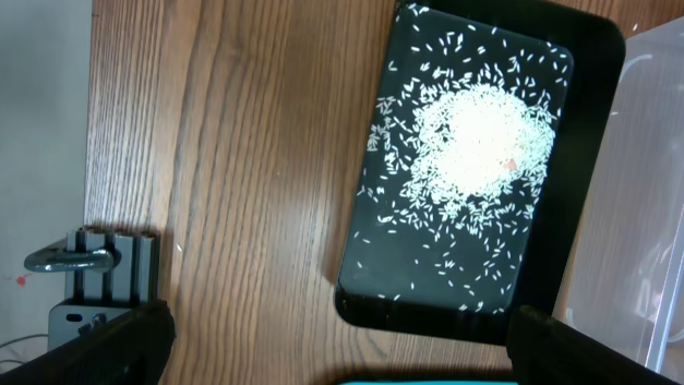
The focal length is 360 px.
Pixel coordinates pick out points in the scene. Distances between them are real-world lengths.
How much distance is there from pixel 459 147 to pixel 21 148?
34.69 inches

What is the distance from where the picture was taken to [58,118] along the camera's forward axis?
0.732 metres

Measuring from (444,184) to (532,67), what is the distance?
12.7 centimetres

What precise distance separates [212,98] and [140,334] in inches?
9.08

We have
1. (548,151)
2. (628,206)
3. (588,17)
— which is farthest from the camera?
(628,206)

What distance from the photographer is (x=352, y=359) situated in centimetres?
32.1

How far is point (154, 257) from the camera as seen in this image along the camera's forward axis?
277 mm

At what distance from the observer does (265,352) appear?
30.9 centimetres

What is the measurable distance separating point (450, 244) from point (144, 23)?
30.4cm

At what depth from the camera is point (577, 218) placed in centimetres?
28.8

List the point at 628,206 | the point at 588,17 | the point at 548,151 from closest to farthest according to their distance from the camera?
the point at 588,17, the point at 548,151, the point at 628,206

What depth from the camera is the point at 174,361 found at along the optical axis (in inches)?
11.78

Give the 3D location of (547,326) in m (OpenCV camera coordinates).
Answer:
(0.047, 0.031, 0.080)

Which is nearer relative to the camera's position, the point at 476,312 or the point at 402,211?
the point at 402,211

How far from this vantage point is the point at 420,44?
0.950ft

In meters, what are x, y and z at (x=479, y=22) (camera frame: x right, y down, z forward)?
(0.114, -0.141, 0.293)

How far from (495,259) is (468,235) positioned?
0.036m

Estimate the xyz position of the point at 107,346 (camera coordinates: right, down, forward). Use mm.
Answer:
(-47, 31, 69)

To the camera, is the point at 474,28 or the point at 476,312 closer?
the point at 474,28

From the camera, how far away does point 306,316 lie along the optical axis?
1.017 feet

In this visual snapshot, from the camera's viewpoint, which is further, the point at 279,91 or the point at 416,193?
the point at 416,193

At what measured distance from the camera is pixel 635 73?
319 millimetres

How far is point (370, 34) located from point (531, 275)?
9.91 inches
